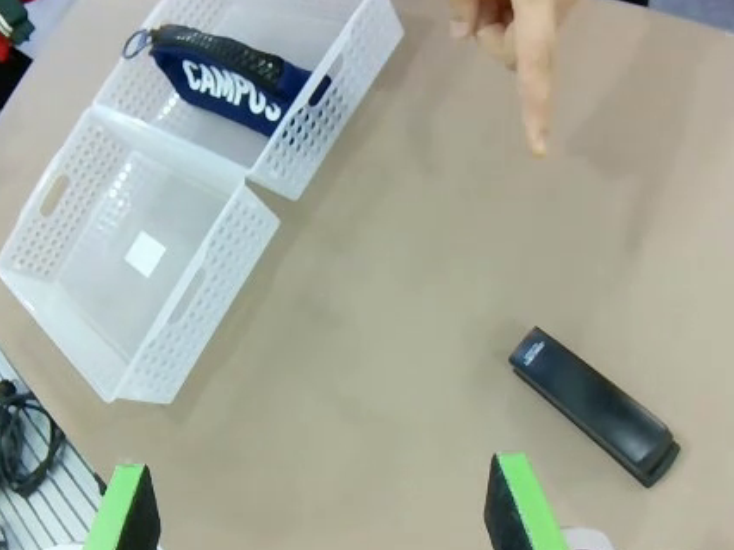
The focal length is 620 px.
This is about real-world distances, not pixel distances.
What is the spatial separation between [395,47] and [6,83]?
5.659ft

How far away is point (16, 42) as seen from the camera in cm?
163.8

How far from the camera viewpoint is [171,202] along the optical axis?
618 millimetres

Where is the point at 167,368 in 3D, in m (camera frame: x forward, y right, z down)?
(0.502, -0.166, 0.078)

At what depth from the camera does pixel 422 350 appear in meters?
0.445

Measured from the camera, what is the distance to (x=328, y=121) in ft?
1.725

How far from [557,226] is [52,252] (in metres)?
0.543

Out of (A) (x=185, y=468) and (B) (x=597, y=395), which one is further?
(A) (x=185, y=468)

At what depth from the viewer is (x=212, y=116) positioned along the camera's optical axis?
2.101ft

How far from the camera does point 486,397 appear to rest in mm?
412

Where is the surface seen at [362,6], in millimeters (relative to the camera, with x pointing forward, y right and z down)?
(491, -1, -225)

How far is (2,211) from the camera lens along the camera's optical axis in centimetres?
79.3

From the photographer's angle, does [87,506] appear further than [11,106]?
No

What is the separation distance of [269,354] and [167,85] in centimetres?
36.9

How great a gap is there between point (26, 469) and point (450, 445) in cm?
68.9

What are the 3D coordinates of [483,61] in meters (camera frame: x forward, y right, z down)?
(0.512, 0.102, -0.183)

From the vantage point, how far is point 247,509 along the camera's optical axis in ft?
1.501

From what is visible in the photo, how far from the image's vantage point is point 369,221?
0.504 meters

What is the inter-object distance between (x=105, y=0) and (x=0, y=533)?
2.772 ft

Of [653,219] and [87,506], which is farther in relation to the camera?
[87,506]

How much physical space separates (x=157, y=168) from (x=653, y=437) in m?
0.549

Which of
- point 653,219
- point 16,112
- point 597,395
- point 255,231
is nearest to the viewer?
point 597,395

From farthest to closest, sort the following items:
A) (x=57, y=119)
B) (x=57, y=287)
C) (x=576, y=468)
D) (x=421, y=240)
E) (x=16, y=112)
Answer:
1. (x=16, y=112)
2. (x=57, y=119)
3. (x=57, y=287)
4. (x=421, y=240)
5. (x=576, y=468)
